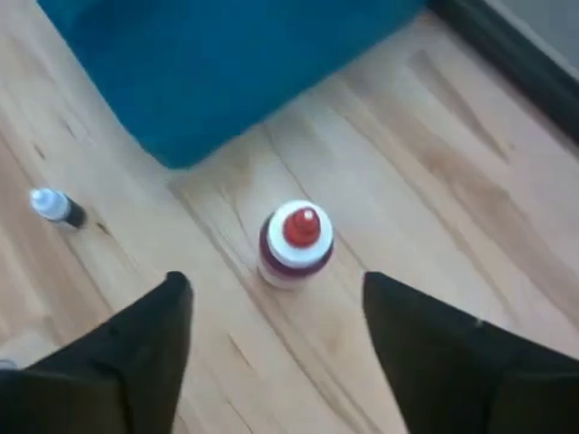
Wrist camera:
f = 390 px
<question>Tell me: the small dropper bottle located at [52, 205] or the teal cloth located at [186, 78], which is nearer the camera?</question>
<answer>the small dropper bottle</answer>
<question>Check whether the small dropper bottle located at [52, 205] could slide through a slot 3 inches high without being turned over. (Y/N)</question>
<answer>Y</answer>
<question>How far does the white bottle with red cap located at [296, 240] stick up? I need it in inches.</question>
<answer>about 3.9 inches</answer>
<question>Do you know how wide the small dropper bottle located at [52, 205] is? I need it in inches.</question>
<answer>about 0.7 inches</answer>
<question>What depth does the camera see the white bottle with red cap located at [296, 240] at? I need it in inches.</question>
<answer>about 6.6 inches</answer>
